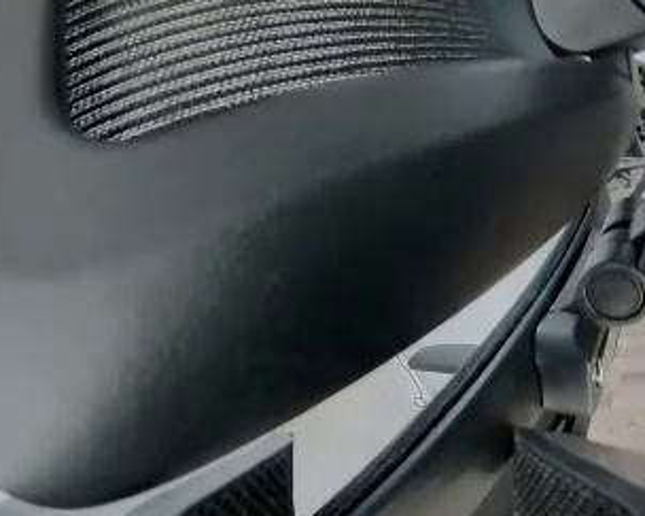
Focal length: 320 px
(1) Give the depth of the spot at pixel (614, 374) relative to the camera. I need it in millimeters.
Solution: 921 mm
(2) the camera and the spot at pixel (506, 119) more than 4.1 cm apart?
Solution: yes
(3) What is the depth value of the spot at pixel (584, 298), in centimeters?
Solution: 9.7 cm
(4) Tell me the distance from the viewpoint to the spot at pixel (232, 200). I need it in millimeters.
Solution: 72 mm
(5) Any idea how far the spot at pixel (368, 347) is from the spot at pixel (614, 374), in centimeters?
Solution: 151.2 cm
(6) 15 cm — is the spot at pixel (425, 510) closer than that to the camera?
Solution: yes
